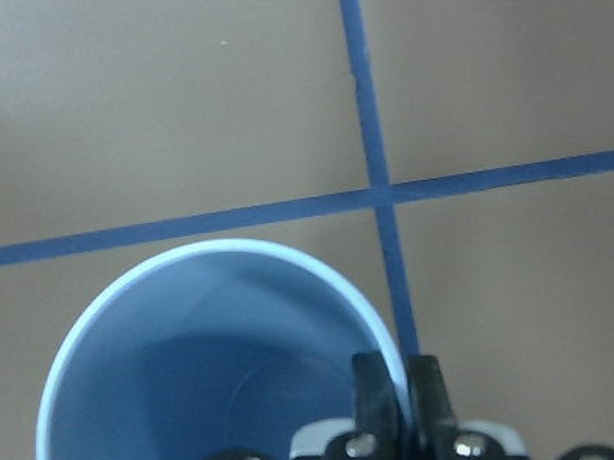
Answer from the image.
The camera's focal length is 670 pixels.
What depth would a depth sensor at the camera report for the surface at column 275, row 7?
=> 34.6 centimeters.
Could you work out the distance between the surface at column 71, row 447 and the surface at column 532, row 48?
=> 27.4 centimeters.
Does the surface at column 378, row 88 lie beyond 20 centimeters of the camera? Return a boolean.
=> True
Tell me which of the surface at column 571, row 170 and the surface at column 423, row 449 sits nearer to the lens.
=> The surface at column 423, row 449.
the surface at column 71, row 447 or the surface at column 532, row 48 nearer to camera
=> The surface at column 71, row 447.
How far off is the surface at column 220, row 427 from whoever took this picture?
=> 23.2 centimeters.
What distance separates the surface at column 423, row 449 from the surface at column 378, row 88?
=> 24.2 centimeters.
